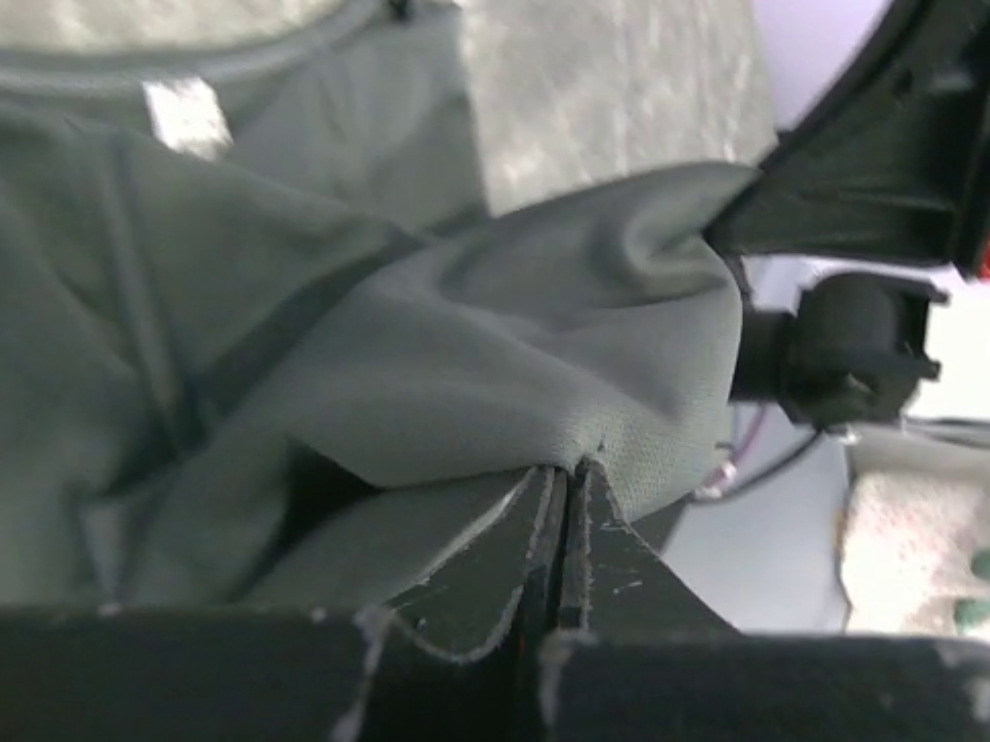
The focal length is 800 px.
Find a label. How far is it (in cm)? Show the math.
Location: (189, 119)
Edges: (180, 80), (195, 154)
Size in the image = √((195 - 180)² + (154 - 80)²) = 76 px
Actual size ≈ 2.1 cm
Distance = focal length · actual size / size in the image = 800 · 2.1 / 76 = 22.1 cm
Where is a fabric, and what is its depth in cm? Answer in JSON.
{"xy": [234, 352], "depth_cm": 24.8}
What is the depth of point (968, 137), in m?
0.235
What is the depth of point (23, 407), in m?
0.200
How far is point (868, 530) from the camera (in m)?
0.906
